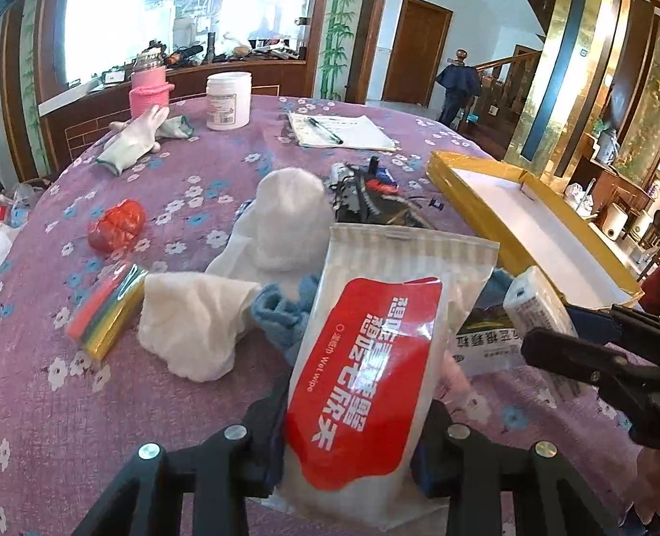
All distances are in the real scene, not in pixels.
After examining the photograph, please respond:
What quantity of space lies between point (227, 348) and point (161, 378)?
0.181ft

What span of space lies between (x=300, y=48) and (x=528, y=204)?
43.83 inches

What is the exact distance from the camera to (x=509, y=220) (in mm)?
367

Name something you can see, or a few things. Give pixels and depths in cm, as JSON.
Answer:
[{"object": "white jar", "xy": [228, 101], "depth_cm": 45.8}, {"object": "white cloth", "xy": [198, 324], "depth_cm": 15.6}, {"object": "purple flowered tablecloth", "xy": [106, 407], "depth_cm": 13.7}, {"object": "blue cloth", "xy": [280, 315], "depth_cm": 15.0}, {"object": "red label", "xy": [372, 358], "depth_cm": 8.8}, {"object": "pink cup", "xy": [151, 92], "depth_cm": 39.6}]

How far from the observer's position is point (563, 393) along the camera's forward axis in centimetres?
10.0

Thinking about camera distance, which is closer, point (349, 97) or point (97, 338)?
point (97, 338)

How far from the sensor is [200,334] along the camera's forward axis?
0.155 meters

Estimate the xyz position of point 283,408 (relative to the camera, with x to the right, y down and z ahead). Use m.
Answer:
(-0.016, 0.045, 0.088)

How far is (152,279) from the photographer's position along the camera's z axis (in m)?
0.167

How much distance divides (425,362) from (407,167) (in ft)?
1.372

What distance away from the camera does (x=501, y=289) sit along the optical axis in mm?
170

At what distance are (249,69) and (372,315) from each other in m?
1.240

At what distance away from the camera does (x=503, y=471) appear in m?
0.055

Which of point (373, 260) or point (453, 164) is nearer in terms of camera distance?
point (373, 260)

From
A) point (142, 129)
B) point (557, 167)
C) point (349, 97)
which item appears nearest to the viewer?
point (142, 129)

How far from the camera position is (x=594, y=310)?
122mm

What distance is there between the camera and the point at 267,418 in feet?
0.269

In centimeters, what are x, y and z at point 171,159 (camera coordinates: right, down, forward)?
(-24.7, -17.3, 39.5)
